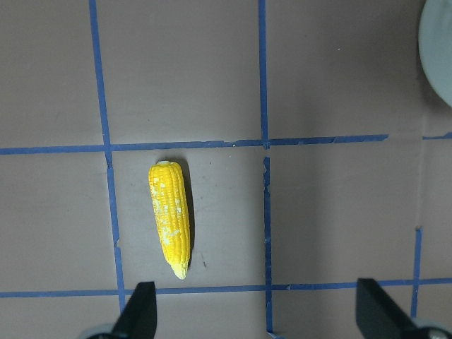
1. distance left right from fingers to the corn at pixel x=167, y=187?
left by 10.0 centimeters
2. Robot self-check: advance 10 centimeters in gripper direction; still short of the corn at pixel x=167, y=187?
yes
